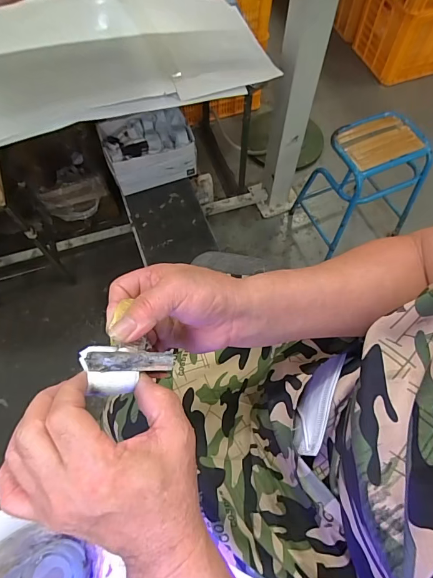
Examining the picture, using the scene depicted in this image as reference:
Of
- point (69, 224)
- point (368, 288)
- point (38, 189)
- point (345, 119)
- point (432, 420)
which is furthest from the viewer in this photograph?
point (345, 119)

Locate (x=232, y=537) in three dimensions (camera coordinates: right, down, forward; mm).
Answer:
(19, 292, 432)

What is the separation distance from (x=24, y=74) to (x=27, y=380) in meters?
1.019

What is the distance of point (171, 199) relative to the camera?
1.345 metres

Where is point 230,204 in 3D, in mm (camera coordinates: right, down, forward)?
(63, -377, 1645)

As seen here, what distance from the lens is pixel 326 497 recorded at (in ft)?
1.225

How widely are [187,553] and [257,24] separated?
1.847m

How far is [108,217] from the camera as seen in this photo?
1.612 meters

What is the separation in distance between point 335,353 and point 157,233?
97.1cm

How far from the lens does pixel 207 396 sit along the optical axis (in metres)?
0.523

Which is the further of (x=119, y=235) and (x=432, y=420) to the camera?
(x=119, y=235)

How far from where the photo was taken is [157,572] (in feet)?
0.761

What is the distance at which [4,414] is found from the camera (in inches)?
53.99

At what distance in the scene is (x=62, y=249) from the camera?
1570 mm

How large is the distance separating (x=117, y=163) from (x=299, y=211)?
2.737 ft

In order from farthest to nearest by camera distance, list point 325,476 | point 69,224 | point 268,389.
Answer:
point 69,224 → point 268,389 → point 325,476

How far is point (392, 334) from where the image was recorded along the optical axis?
0.294m

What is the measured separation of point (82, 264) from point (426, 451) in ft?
5.193

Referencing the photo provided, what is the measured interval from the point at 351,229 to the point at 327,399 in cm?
138.9

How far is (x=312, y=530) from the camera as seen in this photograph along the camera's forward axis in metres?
0.383

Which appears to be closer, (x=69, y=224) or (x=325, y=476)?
(x=325, y=476)

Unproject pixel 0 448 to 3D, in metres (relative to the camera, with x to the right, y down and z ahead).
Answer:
(-0.767, 0.569, 1.335)

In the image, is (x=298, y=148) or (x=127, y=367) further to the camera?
(x=298, y=148)
